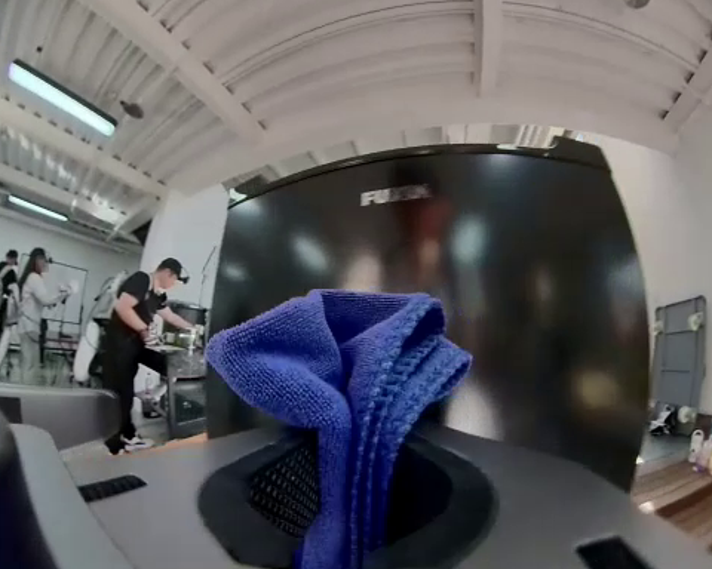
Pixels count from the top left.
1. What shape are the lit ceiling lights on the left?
The lit ceiling lights are long, narrow rectangles.
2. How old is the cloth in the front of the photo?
I can't tell how old the cloth is from the photo.
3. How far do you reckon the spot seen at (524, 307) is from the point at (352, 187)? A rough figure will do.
around 15 centimetres
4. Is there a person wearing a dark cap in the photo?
Yes, a person in dark clothes on the left is wearing a dark cap.
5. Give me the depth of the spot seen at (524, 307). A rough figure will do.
around 11 centimetres
